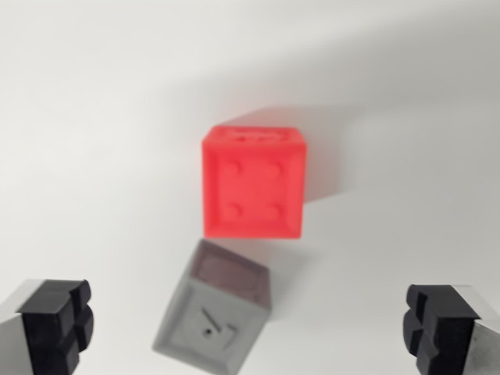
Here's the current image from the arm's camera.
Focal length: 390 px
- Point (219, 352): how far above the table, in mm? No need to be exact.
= 53
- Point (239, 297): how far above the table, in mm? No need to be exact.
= 51
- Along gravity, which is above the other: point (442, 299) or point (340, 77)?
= point (442, 299)
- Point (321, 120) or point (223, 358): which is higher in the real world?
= point (223, 358)
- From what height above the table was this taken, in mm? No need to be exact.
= 251
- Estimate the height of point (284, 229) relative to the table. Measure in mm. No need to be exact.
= 52
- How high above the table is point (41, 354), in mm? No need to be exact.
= 170
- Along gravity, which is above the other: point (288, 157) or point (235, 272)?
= point (288, 157)
